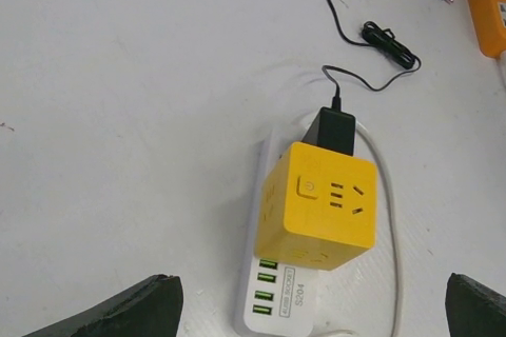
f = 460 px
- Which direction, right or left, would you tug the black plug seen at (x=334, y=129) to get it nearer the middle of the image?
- Left.
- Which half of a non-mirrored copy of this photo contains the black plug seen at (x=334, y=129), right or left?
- Right.
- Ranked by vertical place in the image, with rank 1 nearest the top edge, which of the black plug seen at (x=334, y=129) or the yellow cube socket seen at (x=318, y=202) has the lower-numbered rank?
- The black plug.
